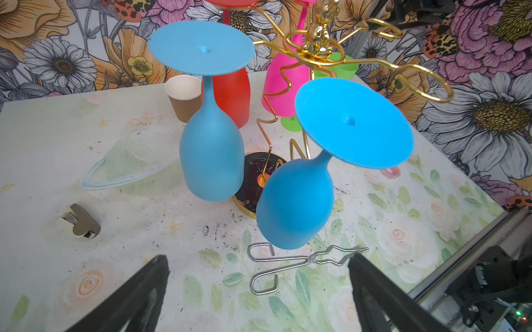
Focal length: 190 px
> In the picture, is moving to the brown paper cup from the centre a move away from or towards the left edge?
towards
> If an object at the centre and the brown paper cup were listed from right to left, would the brown paper cup be listed after or before the centre object?
after
